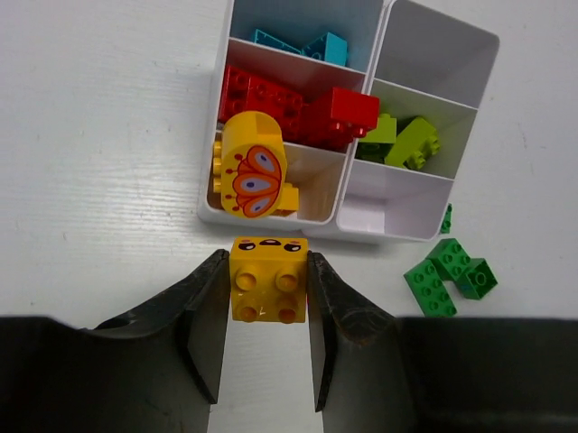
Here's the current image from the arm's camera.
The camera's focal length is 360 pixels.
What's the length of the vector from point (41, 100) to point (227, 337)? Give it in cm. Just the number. 24.1
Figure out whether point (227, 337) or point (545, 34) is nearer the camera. point (227, 337)
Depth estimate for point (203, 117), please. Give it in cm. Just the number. 31.4
